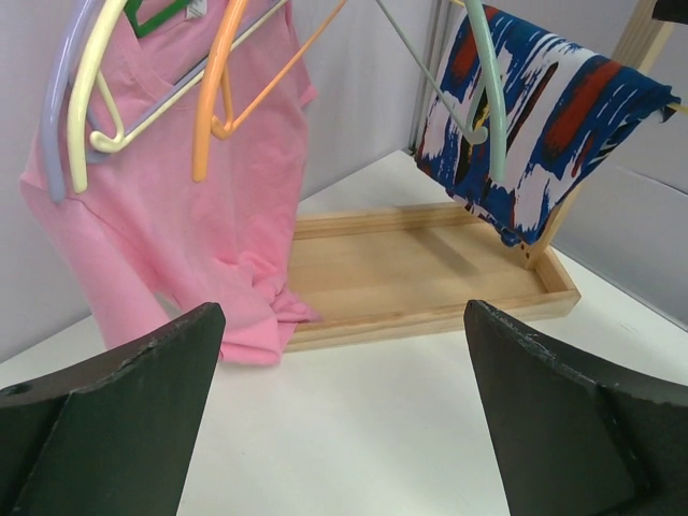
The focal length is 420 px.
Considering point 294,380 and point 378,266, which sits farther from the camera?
point 378,266

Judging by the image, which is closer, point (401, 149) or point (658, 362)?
point (658, 362)

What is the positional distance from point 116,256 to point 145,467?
0.893ft

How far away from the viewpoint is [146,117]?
1.087 feet

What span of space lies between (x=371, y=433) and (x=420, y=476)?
79mm

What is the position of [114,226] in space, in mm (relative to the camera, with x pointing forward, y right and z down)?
(322, -177, -23)

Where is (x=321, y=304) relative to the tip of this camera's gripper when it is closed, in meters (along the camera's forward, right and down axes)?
(0.520, -0.033, 0.060)

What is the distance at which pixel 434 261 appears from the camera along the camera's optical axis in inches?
28.97

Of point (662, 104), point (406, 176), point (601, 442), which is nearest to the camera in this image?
point (601, 442)

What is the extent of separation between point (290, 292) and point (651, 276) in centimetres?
63.5

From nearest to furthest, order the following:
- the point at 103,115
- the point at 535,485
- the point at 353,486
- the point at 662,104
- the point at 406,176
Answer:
the point at 535,485 < the point at 103,115 < the point at 662,104 < the point at 353,486 < the point at 406,176

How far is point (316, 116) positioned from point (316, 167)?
0.356 ft

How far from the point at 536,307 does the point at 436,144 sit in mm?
297

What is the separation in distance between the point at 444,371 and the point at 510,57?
16.34 inches

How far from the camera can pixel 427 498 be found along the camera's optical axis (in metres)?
0.497

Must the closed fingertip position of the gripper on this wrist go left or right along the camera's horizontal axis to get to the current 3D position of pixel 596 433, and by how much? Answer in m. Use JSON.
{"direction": "right", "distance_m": 0.046}

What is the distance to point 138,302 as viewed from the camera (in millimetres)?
355

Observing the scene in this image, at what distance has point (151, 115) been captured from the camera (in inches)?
13.12

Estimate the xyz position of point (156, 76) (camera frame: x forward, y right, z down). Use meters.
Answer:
(0.346, -0.155, -0.148)

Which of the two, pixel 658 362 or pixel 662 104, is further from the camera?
pixel 658 362

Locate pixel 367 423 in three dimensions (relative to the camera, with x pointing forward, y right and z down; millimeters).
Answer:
(554, 31, 222)

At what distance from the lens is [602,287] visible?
0.719m

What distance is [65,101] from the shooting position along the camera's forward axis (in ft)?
0.852

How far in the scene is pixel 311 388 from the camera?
58.3 centimetres

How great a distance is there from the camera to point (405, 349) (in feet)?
2.059

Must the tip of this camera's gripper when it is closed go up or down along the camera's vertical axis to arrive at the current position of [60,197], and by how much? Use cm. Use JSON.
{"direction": "up", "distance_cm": 5.6}

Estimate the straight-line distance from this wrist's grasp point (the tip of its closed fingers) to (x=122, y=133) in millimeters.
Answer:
243
